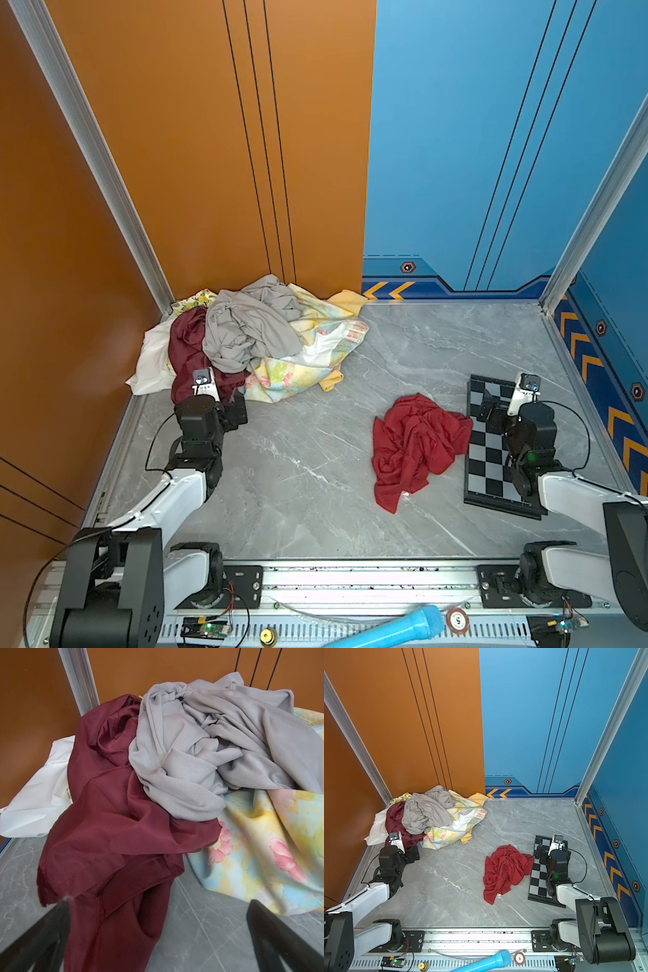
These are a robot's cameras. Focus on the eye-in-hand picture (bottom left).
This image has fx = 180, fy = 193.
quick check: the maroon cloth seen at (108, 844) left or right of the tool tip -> left
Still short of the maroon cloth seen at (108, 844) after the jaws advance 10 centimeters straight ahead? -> No
